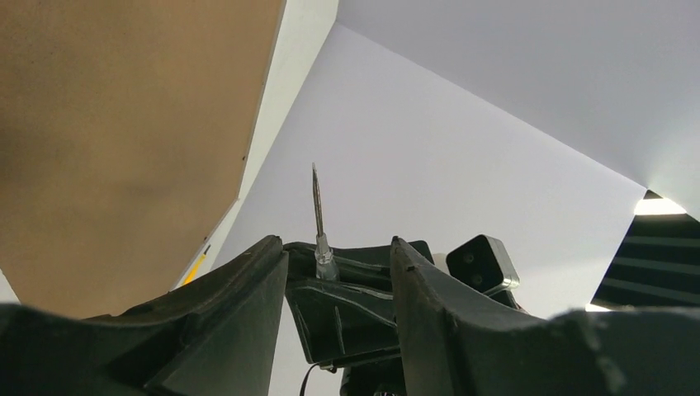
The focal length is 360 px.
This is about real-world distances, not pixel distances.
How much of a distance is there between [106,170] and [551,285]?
965 mm

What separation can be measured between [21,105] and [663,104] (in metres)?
0.871

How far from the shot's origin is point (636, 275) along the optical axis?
2003 millimetres

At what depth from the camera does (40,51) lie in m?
0.128

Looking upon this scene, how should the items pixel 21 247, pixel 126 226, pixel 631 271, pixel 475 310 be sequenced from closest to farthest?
pixel 475 310, pixel 21 247, pixel 126 226, pixel 631 271

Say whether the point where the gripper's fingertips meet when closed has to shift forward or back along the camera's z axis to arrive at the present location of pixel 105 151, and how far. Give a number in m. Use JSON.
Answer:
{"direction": "forward", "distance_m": 0.041}

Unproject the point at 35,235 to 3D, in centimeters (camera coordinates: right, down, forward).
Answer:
(-14.9, 1.6, 16.8)

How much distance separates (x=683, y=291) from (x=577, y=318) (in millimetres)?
2444

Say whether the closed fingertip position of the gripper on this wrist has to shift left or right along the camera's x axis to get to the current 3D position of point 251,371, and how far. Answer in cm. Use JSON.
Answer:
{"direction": "left", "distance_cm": 2.2}

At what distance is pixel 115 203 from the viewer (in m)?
0.224

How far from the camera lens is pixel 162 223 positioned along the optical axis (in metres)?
0.315

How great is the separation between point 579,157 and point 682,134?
22.6 cm

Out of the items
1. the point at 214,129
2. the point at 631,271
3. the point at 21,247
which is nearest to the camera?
the point at 21,247

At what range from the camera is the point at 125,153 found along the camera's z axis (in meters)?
0.209

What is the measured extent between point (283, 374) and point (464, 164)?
2.084 ft

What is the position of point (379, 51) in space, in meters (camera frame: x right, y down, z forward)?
(0.076, -0.367, 0.866)

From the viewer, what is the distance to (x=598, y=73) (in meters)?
0.640

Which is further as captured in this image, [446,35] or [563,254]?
[563,254]

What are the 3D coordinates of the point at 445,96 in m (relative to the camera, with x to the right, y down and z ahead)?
(0.239, -0.260, 0.876)

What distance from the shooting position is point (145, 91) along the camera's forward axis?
0.201 metres

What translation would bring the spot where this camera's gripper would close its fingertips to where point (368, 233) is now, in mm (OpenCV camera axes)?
(52, 53, 673)

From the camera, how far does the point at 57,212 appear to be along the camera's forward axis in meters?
0.176

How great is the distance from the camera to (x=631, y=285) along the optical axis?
2002 millimetres

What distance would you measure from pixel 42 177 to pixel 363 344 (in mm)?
197

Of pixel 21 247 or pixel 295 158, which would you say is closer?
pixel 21 247

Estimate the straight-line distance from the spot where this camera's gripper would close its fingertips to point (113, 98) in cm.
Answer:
13.5

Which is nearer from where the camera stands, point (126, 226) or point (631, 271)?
point (126, 226)
